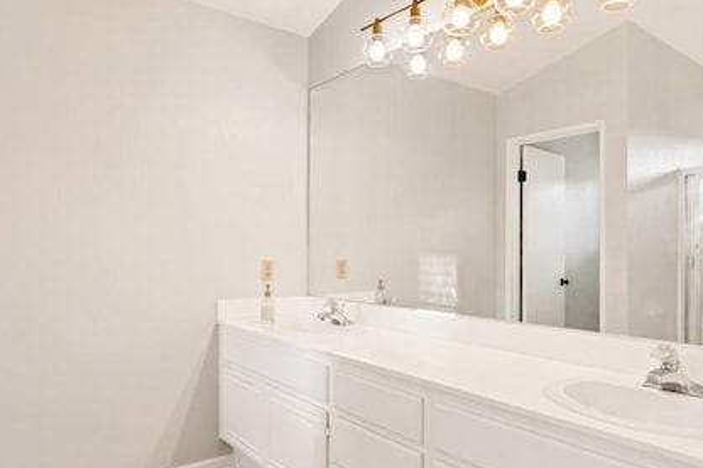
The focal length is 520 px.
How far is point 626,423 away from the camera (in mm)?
1042

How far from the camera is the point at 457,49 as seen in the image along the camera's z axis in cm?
218

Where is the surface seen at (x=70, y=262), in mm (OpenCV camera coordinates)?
(-1236, 132, 2308)

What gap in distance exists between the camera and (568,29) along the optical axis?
70.2 inches

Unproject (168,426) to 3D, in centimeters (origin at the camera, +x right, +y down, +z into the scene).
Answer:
(-91, 96, 253)

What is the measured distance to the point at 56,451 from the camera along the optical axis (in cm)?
223

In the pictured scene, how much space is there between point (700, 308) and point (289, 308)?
2.01 metres

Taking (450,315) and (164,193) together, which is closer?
(450,315)

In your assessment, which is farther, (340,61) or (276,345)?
(340,61)

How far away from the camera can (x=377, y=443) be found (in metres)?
1.62

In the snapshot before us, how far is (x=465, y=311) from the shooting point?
6.79 ft

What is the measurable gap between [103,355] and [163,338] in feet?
0.89

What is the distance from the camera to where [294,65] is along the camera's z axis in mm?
3062

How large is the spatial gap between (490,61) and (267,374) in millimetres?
1576

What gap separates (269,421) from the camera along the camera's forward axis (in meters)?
2.21

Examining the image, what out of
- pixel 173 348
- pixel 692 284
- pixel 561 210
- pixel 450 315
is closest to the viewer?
pixel 692 284

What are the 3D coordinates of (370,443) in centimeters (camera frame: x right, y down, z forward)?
(6, 69, 165)

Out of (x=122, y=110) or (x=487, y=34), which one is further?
(x=122, y=110)

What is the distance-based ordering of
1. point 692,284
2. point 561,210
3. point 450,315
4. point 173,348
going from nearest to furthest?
point 692,284 → point 561,210 → point 450,315 → point 173,348

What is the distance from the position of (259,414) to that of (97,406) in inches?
29.6

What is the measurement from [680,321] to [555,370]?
0.37m

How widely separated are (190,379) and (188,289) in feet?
1.50

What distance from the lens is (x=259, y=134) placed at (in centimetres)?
289
